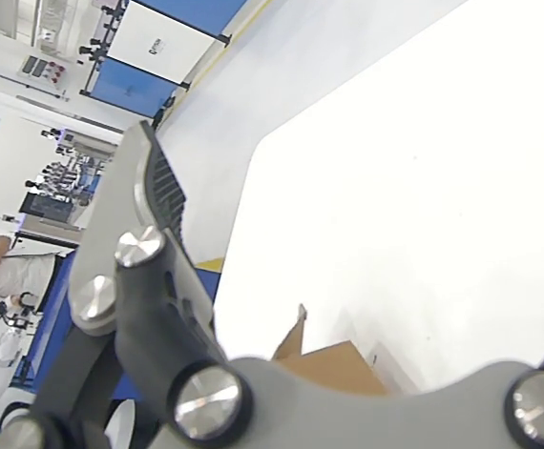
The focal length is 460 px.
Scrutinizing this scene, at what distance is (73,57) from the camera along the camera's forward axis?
6.280 m

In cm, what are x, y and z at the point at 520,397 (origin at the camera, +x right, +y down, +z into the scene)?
(3.1, 2.2, 5.9)

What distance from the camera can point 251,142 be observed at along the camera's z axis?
127.69 inches

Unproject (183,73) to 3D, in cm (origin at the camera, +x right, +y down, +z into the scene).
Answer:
(-108.0, -184.9, 581.0)

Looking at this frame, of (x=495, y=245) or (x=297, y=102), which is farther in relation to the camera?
(x=297, y=102)

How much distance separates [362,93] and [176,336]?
622 millimetres

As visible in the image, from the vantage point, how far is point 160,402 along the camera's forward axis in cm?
7.6

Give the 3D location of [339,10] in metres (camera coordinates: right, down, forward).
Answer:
(0.415, -1.284, 2.618)

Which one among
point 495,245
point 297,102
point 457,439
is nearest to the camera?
point 457,439

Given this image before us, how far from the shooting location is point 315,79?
2.612 metres

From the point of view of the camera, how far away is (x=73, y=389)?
88 millimetres

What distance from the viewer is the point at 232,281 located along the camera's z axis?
0.871m

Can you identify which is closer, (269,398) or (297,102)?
(269,398)

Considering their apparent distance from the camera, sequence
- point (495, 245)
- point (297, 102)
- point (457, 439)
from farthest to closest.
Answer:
point (297, 102) > point (495, 245) > point (457, 439)

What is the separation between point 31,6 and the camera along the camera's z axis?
6061 millimetres

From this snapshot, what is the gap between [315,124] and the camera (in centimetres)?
76.1

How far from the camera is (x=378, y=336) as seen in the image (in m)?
0.490

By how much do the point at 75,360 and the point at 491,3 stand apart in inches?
20.61

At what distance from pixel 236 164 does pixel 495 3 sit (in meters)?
2.987

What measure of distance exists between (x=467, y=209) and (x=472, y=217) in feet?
0.038

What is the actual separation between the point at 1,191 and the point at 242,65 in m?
4.151

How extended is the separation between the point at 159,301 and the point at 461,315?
36.8 centimetres
